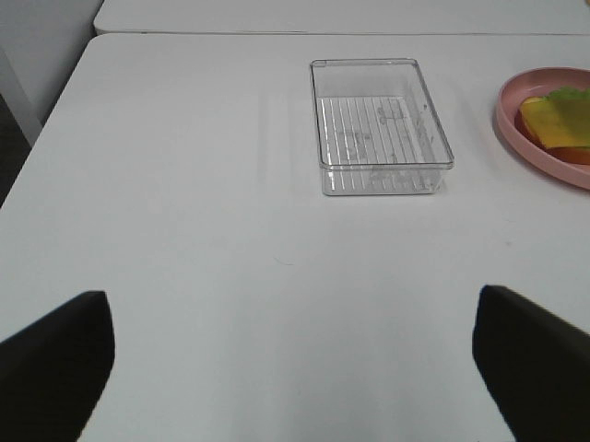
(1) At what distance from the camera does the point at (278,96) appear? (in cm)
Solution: 59.1 cm
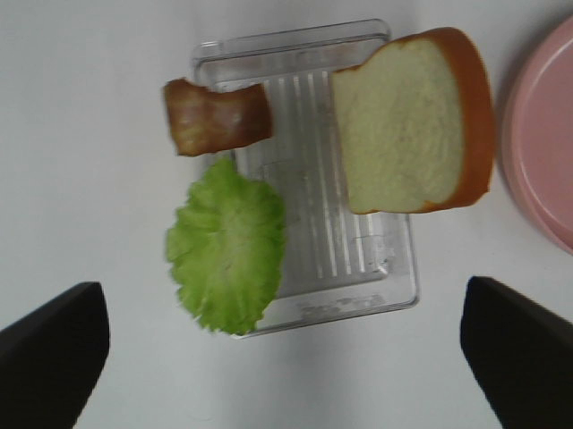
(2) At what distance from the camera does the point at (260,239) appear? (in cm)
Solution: 33.0 cm
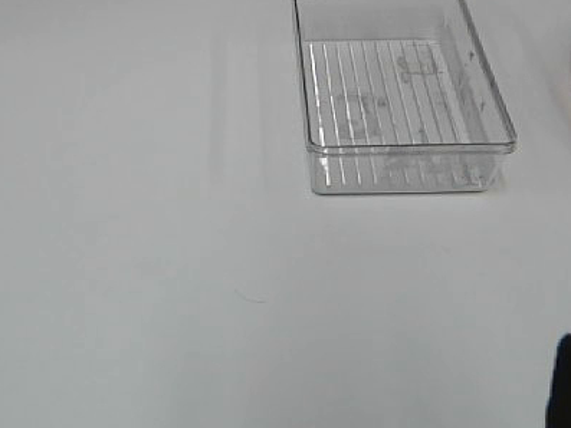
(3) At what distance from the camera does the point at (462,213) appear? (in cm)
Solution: 47.4 cm
